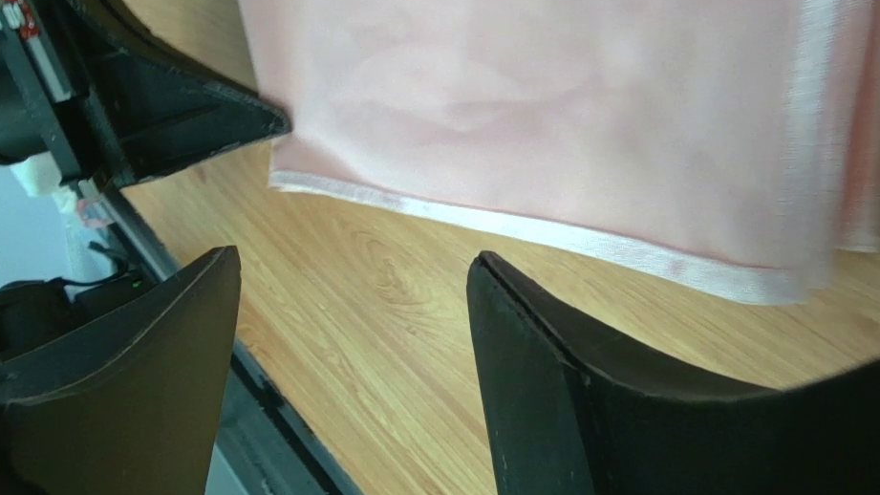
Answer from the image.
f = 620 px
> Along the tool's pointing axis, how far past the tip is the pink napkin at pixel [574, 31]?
7.0 cm
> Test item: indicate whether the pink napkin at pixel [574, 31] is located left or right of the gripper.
right
